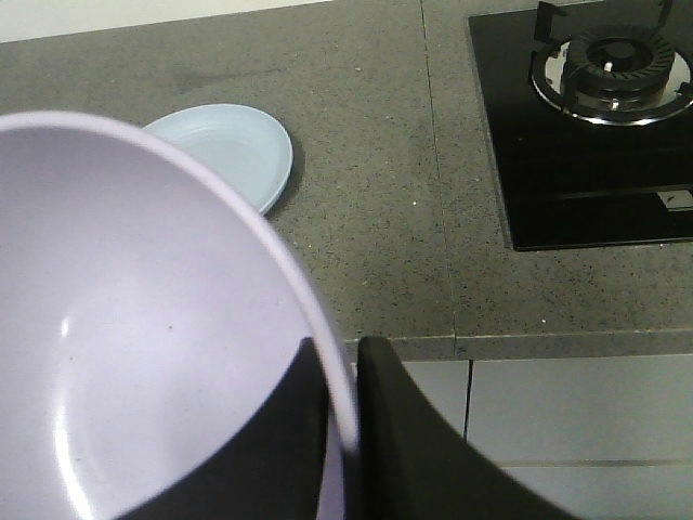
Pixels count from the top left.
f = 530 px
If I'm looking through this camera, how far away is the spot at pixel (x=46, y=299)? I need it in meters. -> 0.149 m
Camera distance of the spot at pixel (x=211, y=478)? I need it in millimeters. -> 67 mm
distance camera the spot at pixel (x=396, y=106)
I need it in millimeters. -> 658 mm
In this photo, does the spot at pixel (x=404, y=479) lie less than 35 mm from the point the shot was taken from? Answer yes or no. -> No
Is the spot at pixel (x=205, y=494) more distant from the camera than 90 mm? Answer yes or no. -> No
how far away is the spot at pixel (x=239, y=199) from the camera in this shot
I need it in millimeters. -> 113 mm
